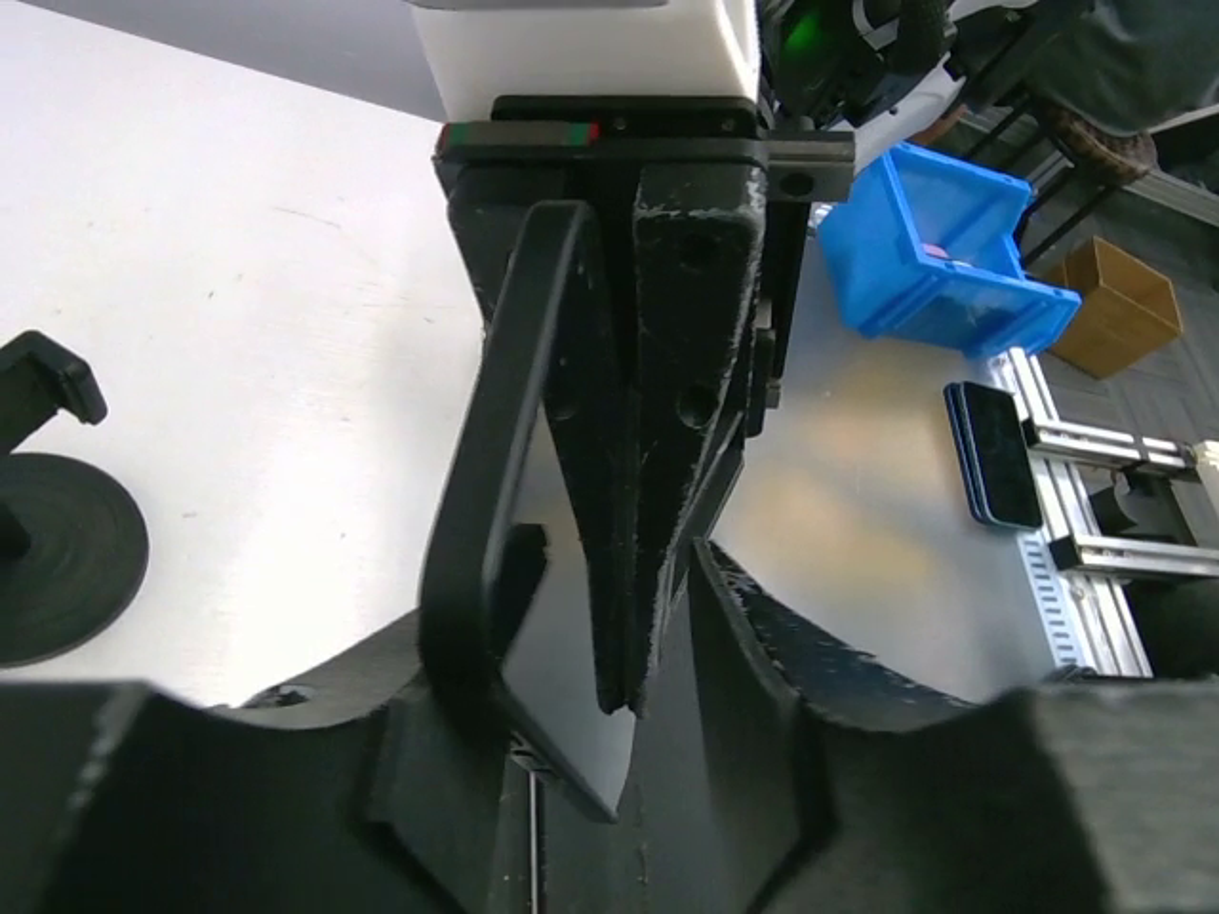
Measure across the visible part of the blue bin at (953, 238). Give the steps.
Real size: about 17.9 cm
Opposite edges: (932, 343), (969, 164)
Size in the image = sqrt((969 - 932)^2 + (343 - 164)^2) = 183 px
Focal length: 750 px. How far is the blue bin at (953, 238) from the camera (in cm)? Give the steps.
Distance from the camera = focal length * real size / size in the image = 750 * 17.9 / 183 = 73.4 cm
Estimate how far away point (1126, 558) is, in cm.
71.7
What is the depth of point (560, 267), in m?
0.117
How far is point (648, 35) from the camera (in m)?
0.122
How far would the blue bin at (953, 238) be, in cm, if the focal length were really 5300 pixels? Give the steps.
Distance from the camera = focal length * real size / size in the image = 5300 * 17.9 / 183 = 518.4 cm
